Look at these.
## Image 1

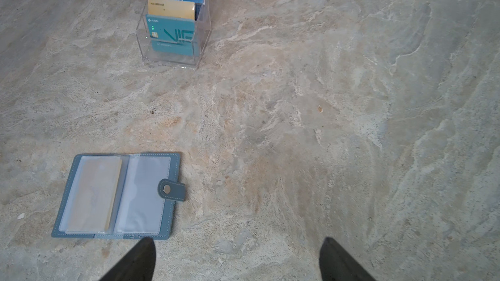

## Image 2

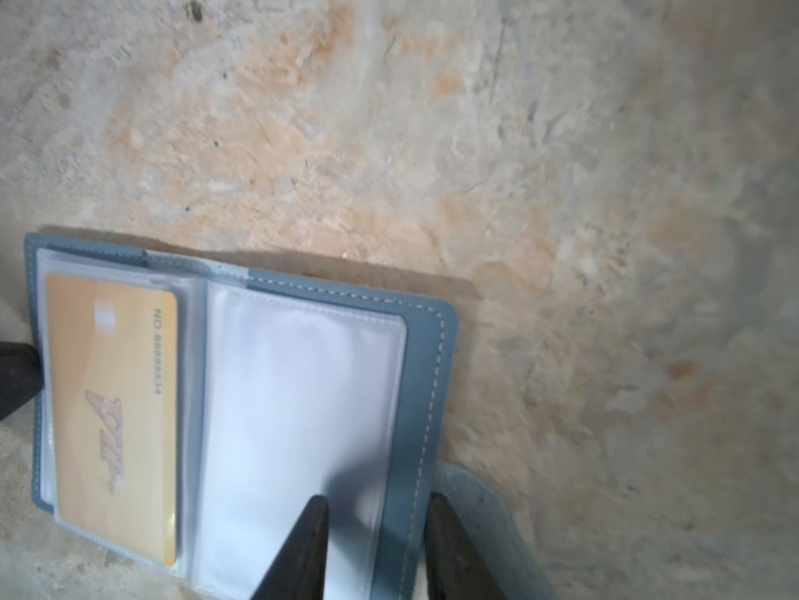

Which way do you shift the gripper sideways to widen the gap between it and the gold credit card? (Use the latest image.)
right
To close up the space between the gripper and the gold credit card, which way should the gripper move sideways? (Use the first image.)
left
